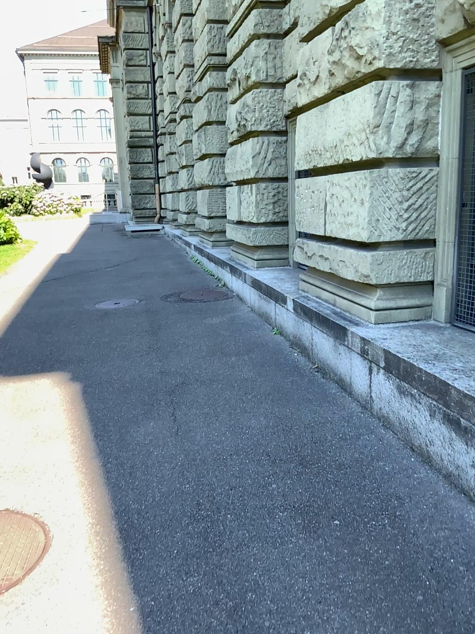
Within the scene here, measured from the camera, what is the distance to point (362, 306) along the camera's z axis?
13.1 feet

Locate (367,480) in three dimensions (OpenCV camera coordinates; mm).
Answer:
(620, 779, 2712)

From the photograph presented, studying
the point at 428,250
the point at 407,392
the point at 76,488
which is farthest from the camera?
the point at 428,250

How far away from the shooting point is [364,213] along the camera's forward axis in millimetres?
3618

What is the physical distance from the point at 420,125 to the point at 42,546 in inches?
122

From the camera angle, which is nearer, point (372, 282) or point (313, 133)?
point (372, 282)

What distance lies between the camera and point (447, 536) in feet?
7.46

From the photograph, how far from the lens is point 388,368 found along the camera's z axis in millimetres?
3201

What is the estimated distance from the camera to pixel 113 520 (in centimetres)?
251

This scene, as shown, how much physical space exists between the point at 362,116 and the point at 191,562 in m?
2.85

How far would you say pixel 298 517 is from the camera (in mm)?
2442

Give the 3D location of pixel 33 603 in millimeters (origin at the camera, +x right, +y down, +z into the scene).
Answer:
(-723, 1015, 2025)

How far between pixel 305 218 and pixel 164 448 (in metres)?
2.26

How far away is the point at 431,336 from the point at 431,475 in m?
0.92

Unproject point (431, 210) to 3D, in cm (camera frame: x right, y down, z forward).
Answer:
(123, -67, 359)

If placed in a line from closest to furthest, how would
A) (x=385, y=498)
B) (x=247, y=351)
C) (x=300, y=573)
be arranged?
(x=300, y=573) < (x=385, y=498) < (x=247, y=351)

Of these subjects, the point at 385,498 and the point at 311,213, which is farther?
the point at 311,213

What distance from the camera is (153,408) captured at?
12.4 feet

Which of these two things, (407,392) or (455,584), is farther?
(407,392)

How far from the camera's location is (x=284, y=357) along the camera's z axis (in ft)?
15.2

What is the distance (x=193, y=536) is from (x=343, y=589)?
661 mm

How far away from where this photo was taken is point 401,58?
3395 mm

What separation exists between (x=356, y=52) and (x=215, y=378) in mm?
2413
